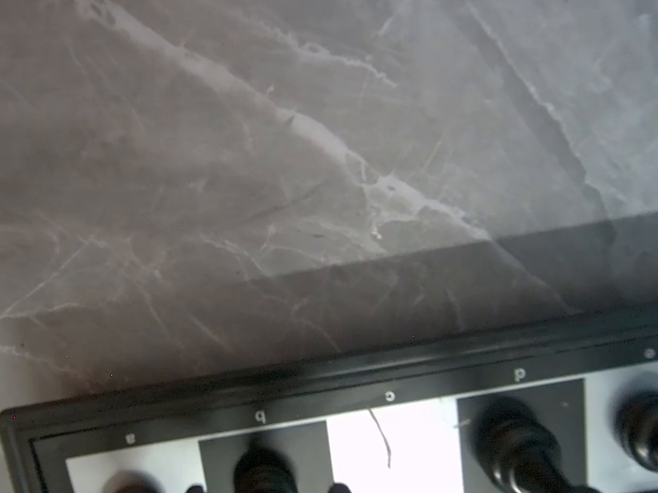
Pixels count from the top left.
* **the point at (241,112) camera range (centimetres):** 11.9
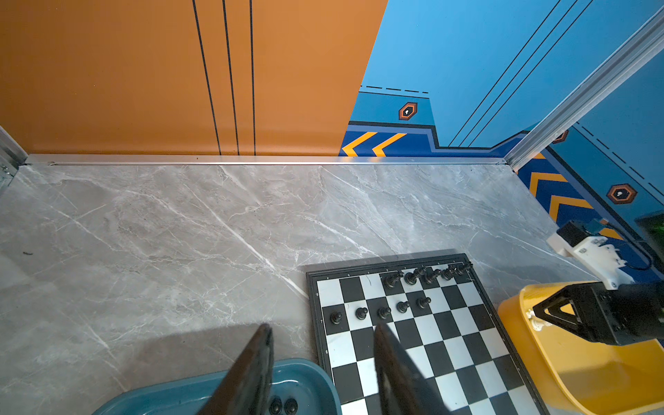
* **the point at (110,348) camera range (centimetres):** 28.4
